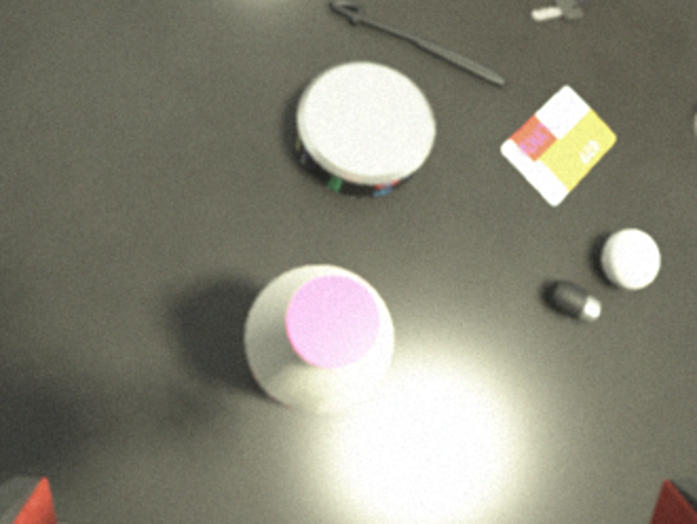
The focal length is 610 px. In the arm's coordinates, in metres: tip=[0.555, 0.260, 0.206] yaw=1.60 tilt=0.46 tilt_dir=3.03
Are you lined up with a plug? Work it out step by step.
Plug: at (573, 301)
Where the gripper would land: (291, 431)
Gap right in the picture ≈ 0.178 m
Gap up in the picture ≈ 0.082 m
Picture right, in the arm's axes = (cos(yaw), sin(yaw)) = (cos(1.60), sin(1.60)) = (-0.029, 1.000)
Picture up, in the arm's axes = (-sin(yaw), cos(yaw)) = (-1.000, -0.029)
Move = gap right × picture right + gap up × picture up = 0.178 × (-0.029, 1.000) + 0.082 × (-1.000, -0.029) = (-0.087, 0.176) m
New position = tip + move = (0.555, 0.260) + (-0.087, 0.176) = (0.468, 0.436) m
Length of the move = √((-0.087)² + 0.176²) = 0.196 m
Lined up (within 0.02 m)? 0.196 ≥ 0.02, so no
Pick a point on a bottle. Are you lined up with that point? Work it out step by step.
Bottle: at (322, 334)
Where the gripper would land: (291, 431)
Gap right in the picture ≈ 0.001 m
Gap up in the picture ≈ 0.040 m
Picture right, in the arm's axes = (cos(yaw), sin(yaw)) = (cos(1.60), sin(1.60)) = (-0.029, 1.000)
Picture up, in the arm's axes = (-sin(yaw), cos(yaw)) = (-1.000, -0.029)
Move = gap right × picture right + gap up × picture up = 0.001 × (-0.029, 1.000) + 0.040 × (-1.000, -0.029) = (-0.040, 0.000) m
New position = tip + move = (0.555, 0.260) + (-0.040, 0.000) = (0.515, 0.260) m
Length of the move = √((-0.040)² + 0.000²) = 0.040 m
Lined up (within 0.02 m)? 0.040 ≥ 0.02, so no
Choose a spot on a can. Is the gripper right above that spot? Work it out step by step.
Can: at (364, 129)
Where the gripper would land: (291, 431)
Gap right in the picture ≈ 0.039 m
Gap up in the picture ≈ 0.180 m
Picture right, in the arm's axes = (cos(yaw), sin(yaw)) = (cos(1.60), sin(1.60)) = (-0.029, 1.000)
Picture up, in the arm's axes = (-sin(yaw), cos(yaw)) = (-1.000, -0.029)
Move = gap right × picture right + gap up × picture up = 0.039 × (-0.029, 1.000) + 0.180 × (-1.000, -0.029) = (-0.181, 0.034) m
New position = tip + move = (0.555, 0.260) + (-0.181, 0.034) = (0.374, 0.294) m
Length of the move = √((-0.181)² + 0.034²) = 0.184 m
Lined up (within 0.02 m)? 0.184 ≥ 0.02, so no
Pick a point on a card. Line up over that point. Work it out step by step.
Card: at (558, 144)
Where the gripper would land: (291, 431)
Gap right in the picture ≈ 0.188 m
Gap up in the picture ≈ 0.201 m
Picture right, in the arm's axes = (cos(yaw), sin(yaw)) = (cos(1.60), sin(1.60)) = (-0.029, 1.000)
Picture up, in the arm's axes = (-sin(yaw), cos(yaw)) = (-1.000, -0.029)
Move = gap right × picture right + gap up × picture up = 0.188 × (-0.029, 1.000) + 0.201 × (-1.000, -0.029) = (-0.206, 0.182) m
New position = tip + move = (0.555, 0.260) + (-0.206, 0.182) = (0.349, 0.442) m
Length of the move = √((-0.206)² + 0.182²) = 0.275 m
Lined up before moving (within 0.02 m)? 0.275 ≥ 0.02, so no
